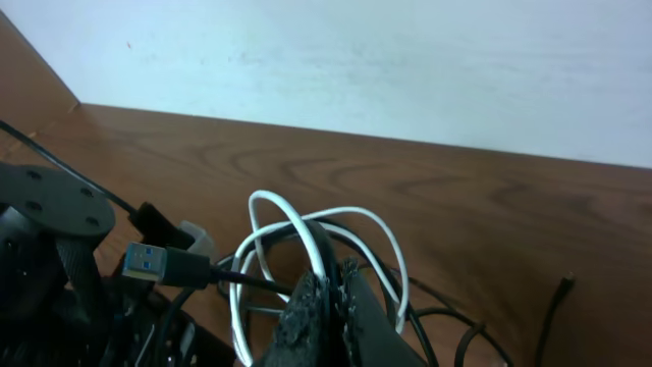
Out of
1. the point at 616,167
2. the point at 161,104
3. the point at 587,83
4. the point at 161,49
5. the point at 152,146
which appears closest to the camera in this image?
the point at 587,83

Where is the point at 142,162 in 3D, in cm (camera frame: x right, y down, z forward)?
(-36.4, -3.8, 66.1)

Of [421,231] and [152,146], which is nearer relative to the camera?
[421,231]

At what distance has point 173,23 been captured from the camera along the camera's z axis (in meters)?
0.581

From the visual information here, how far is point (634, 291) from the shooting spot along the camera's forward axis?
1.132ft

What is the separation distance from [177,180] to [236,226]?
18.1cm

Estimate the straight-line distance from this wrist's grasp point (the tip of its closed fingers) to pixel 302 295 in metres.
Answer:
0.016

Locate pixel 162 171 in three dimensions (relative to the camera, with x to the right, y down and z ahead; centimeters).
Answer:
(-30.6, -1.9, 62.9)

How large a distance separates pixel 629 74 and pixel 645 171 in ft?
0.502

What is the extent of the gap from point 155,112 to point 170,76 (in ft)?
0.467

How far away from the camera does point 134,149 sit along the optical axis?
698mm

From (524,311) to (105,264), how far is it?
0.569 metres

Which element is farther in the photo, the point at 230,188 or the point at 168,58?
the point at 168,58

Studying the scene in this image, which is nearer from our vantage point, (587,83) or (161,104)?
(587,83)

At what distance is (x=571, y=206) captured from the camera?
1.388ft

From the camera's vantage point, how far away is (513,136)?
0.477 metres

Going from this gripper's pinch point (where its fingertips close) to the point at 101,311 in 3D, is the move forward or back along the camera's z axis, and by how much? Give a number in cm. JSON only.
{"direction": "forward", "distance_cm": 11.1}

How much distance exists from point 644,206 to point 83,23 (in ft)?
3.282

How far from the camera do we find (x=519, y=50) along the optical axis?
395 mm

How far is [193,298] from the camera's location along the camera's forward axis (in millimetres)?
435

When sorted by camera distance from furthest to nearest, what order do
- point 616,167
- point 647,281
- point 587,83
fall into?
point 616,167 → point 587,83 → point 647,281

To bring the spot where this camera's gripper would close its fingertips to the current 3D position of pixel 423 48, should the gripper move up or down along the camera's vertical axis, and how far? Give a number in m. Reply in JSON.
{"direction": "up", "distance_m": 0.212}

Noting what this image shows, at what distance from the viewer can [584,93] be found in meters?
0.400

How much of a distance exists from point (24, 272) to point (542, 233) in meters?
0.484

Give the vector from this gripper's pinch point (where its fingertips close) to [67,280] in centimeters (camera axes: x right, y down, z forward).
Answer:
(-13.9, 1.9, 8.4)

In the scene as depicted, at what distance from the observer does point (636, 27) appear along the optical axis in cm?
33.8

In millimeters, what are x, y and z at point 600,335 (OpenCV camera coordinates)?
(275, 153, 324)
